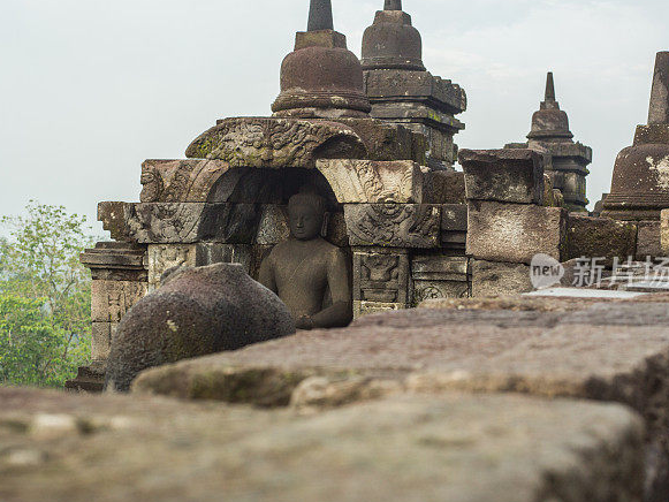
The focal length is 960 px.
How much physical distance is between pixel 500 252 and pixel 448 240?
554mm

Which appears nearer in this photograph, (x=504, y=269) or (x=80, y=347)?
(x=504, y=269)

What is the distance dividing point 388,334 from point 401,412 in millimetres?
1186

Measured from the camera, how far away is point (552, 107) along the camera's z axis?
18857 mm

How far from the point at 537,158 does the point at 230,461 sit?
598 cm

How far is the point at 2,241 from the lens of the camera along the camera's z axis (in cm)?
2223

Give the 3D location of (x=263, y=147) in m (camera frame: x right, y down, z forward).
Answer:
(-0.57, -0.82, 7.69)

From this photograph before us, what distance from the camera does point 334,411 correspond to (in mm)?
1437

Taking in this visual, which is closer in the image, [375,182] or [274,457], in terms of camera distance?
[274,457]

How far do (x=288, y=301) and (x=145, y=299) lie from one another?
3.91 metres

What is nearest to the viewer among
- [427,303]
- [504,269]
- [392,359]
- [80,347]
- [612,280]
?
[392,359]

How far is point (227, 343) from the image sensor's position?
4160 mm

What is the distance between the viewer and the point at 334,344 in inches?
89.4

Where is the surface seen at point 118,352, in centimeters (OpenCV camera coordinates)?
(-90, 43, 399)

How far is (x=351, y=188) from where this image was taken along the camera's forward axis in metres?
7.45

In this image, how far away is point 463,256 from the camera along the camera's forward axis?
24.1 ft

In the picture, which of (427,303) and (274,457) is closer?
(274,457)

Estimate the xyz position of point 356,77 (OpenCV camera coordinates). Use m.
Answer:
(0.21, -1.66, 9.23)

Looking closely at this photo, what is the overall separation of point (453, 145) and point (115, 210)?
578cm

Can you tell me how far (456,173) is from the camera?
8.30 m

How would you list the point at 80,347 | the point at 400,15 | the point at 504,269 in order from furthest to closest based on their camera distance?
the point at 80,347, the point at 400,15, the point at 504,269

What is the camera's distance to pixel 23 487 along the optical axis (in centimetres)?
103

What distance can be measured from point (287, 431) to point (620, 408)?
0.53 metres
